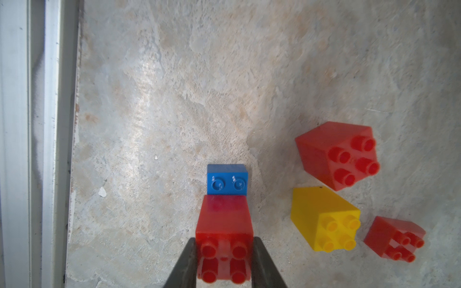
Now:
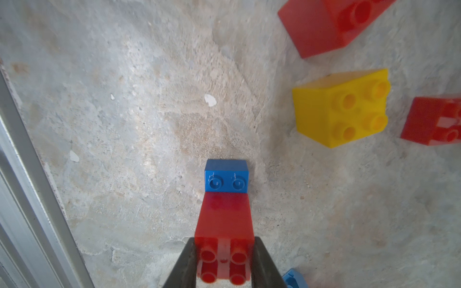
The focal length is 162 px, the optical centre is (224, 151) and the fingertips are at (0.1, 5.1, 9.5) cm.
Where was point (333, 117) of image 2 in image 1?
[321, 231]
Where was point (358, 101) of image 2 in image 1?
[339, 226]
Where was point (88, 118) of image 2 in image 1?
[128, 167]
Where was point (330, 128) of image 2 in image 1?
[317, 237]
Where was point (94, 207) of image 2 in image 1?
[100, 237]
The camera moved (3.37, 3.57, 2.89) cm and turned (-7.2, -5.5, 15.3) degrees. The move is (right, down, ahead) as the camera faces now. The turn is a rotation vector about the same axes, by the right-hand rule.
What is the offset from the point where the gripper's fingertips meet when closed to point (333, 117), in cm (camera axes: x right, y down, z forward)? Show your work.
Match in image 1: (321, 231)
Lens distortion: small, but non-square pixels can throw off triangulation
Depth ≈ 8.8 cm
Right of the camera ≈ 6.0 cm
Down from the camera ≈ -1.7 cm
From the fingertips = (right, down, depth) - fingertips = (6.0, -1.7, 8.8) - (0.1, 5.1, 9.5) = (5.9, -6.8, -0.7) cm
Between the fingers? no
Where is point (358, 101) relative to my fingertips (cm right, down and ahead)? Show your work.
Match in image 1: (339, 226)
Lens distortion: small, but non-square pixels can throw off triangulation
Depth ≈ 8.6 cm
Right of the camera ≈ 7.2 cm
Down from the camera ≈ -2.5 cm
From the fingertips = (right, down, depth) - fingertips = (7.2, -2.5, 8.6) - (0.1, 5.1, 9.5) = (7.1, -7.6, -0.9) cm
Between the fingers? no
